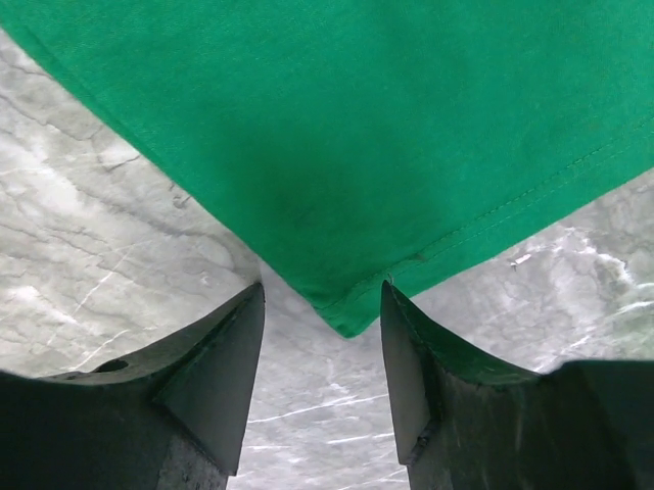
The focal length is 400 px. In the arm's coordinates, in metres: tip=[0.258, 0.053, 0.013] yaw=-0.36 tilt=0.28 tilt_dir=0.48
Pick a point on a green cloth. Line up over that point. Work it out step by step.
Green cloth: pixel (371, 140)
Spot straight below the gripper: (319, 285)
Gap right in the picture ≈ 0.017 m
Gap up in the picture ≈ 0.057 m
Picture right, in the arm's axes = (cos(yaw), sin(yaw)) = (cos(-0.36), sin(-0.36)) = (0.936, -0.352)
Picture up, in the arm's axes = (-sin(yaw), cos(yaw)) = (0.352, 0.936)
Move = gap right × picture right + gap up × picture up = 0.017 × (0.936, -0.352) + 0.057 × (0.352, 0.936) = (0.036, 0.047) m
New position = tip + move = (0.258, 0.053) + (0.036, 0.047) = (0.294, 0.100) m
Distance to move = √(0.036² + 0.047²) = 0.059 m
Lined up before moving (within 0.02 m)? 0.059 ≥ 0.02, so no
